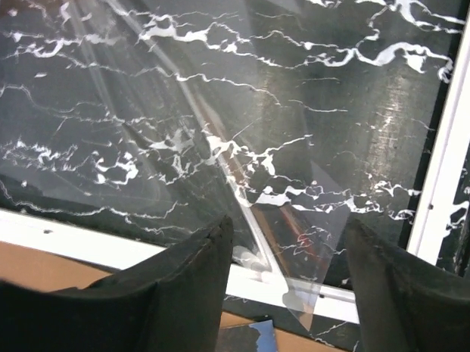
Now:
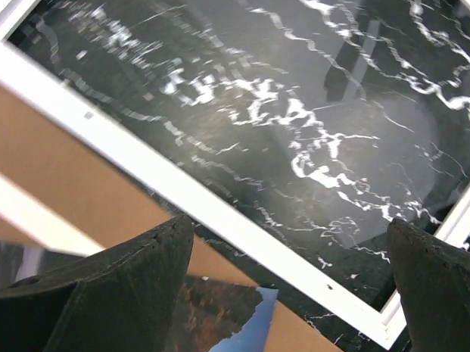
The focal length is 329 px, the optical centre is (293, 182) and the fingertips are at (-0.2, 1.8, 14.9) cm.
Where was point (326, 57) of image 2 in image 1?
[224, 81]
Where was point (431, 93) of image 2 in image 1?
[351, 60]
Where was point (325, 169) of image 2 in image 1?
[269, 190]
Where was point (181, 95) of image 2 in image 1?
[112, 179]
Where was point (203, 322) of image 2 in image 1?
out of view
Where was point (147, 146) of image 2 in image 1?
[106, 234]
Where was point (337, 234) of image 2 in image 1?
[309, 246]
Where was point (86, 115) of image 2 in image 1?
[45, 232]
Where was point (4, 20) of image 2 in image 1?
out of view
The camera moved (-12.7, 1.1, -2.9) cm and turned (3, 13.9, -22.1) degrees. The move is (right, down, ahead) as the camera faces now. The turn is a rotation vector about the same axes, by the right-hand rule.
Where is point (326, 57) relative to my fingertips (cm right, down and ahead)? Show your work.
Same point in image 1: (224, 81)
Lens distortion: small
Without the rotation = (224, 81) rotated by (-3, -13.9, 22.1) degrees = (182, 58)
Disparity in x = 182 - 326 = -144 px
Pixels from centre = 182 - 293 = -111 px
Depth = (focal length * move right - pixels from centre * move ahead) / disparity = (329 * (-12.7) - (-111) * (-2.9)) / (-144) = (-4178.3 - 321.9) / (-144) = -4500.2 / (-144) = 31.3 cm
Right of the camera = (x - centre x) * depth / focal length = (326 - 293) * 31.3 / 329 = 3.1 cm
Down from the camera = (y - centre y) * depth / focal length = (57 - 182) * 31.3 / 329 = -11.9 cm
Offset = (right, down, depth) - fingertips = (3.1, -11.9, 31.3) - (-0.2, 1.8, 14.9) = (3.3, -13.7, 16.4) cm
Between the fingers? no
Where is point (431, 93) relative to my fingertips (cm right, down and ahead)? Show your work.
Same point in image 1: (351, 60)
Lens distortion: small
Without the rotation = (351, 60) rotated by (-3, -13.9, 22.1) degrees = (309, 96)
Disparity in x = 309 - 431 = -122 px
Pixels from centre = 309 - 293 = 16 px
Depth = (focal length * move right - pixels from centre * move ahead) / disparity = (329 * (-12.7) - 16 * (-2.9)) / (-122) = (-4178.3 - (-46.4)) / (-122) = -4131.9 / (-122) = 33.9 cm
Right of the camera: about 14.4 cm
Down from the camera: about -9.3 cm
Offset = (right, down, depth) - fingertips = (14.4, -9.3, 33.9) - (-0.2, 1.8, 14.9) = (14.6, -11.1, 19.0) cm
Between the fingers? no
